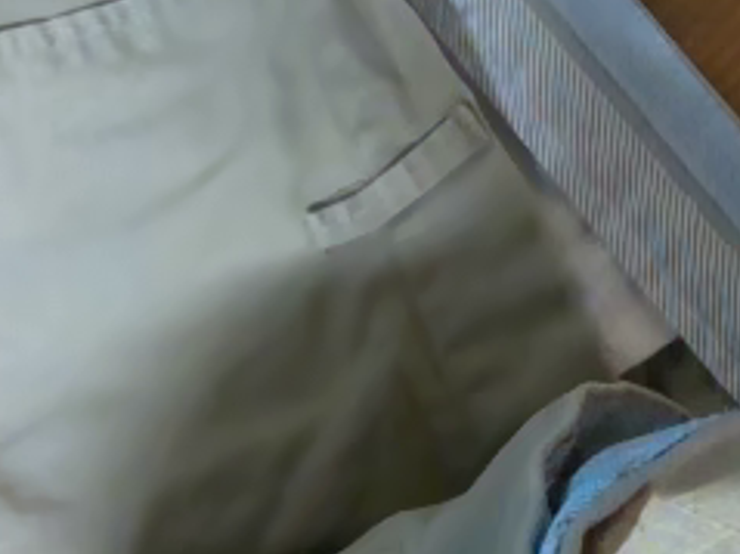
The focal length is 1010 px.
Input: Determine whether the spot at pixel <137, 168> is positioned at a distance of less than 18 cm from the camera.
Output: No
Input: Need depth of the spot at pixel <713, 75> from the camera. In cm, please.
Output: 21.7 cm
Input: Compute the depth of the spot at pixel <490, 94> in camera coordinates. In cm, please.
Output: 23.6 cm
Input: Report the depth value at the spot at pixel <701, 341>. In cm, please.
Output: 21.5 cm
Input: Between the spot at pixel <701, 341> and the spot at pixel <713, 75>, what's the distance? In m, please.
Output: 0.060 m
